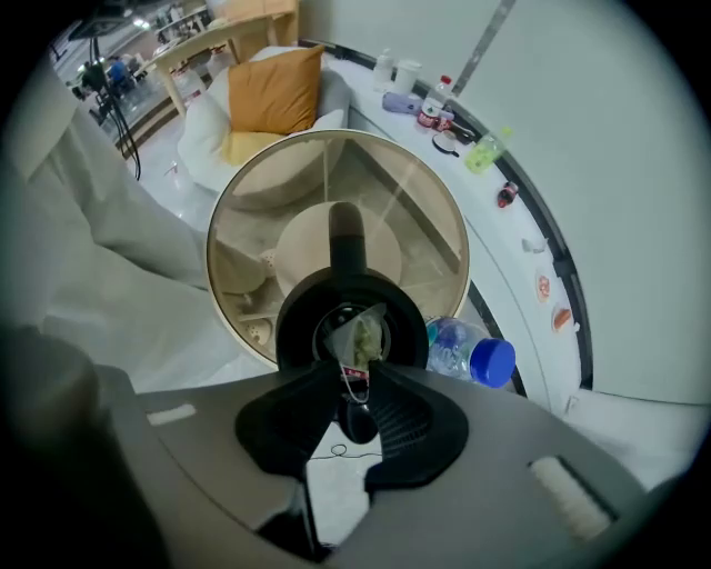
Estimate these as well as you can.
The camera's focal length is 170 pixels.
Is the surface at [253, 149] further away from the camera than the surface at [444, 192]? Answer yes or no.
yes
